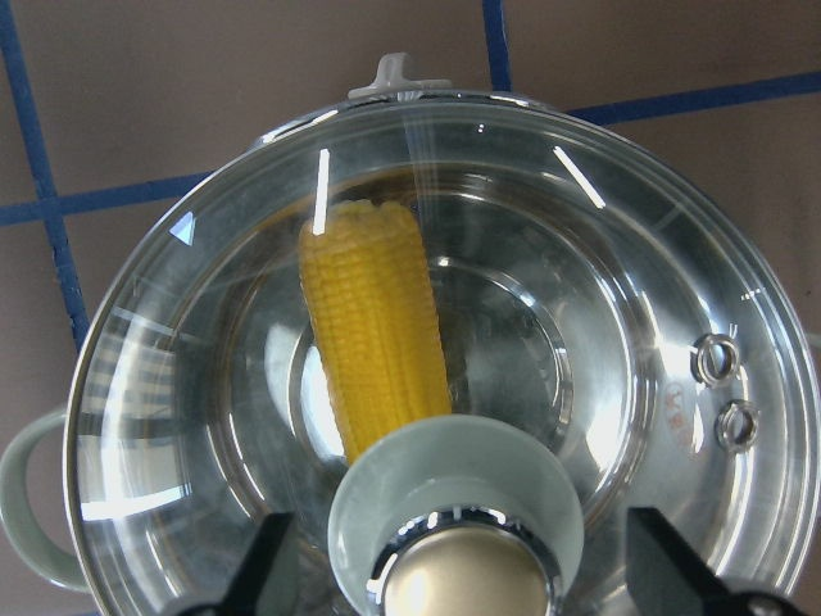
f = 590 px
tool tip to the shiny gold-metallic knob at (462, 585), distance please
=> 1.7 centimeters
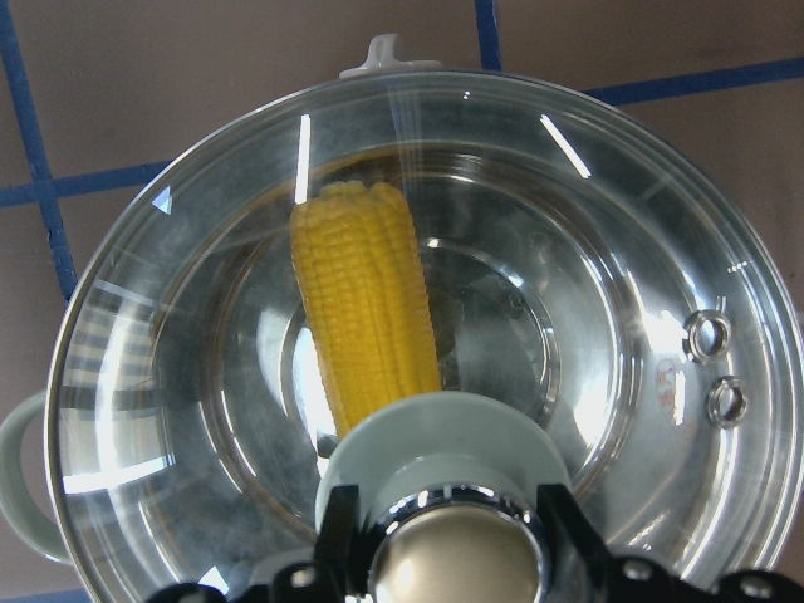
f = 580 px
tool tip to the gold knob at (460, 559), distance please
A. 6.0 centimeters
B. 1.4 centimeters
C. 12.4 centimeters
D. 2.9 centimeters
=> D
